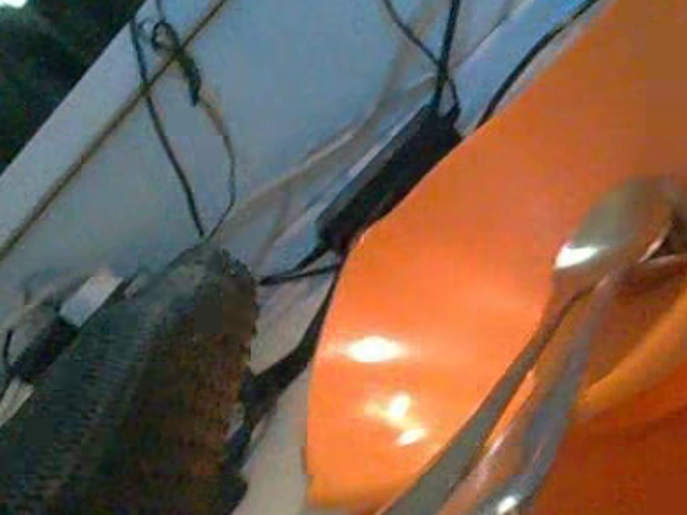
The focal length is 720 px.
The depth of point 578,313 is 18cm.
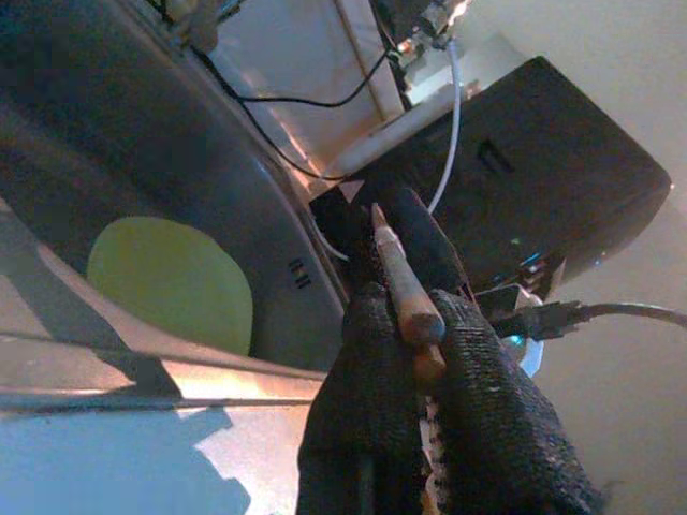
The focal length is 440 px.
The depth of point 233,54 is 49cm.
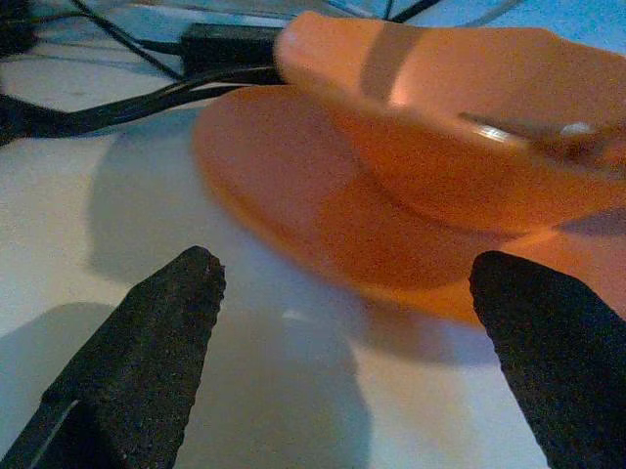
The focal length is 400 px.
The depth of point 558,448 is 7cm.
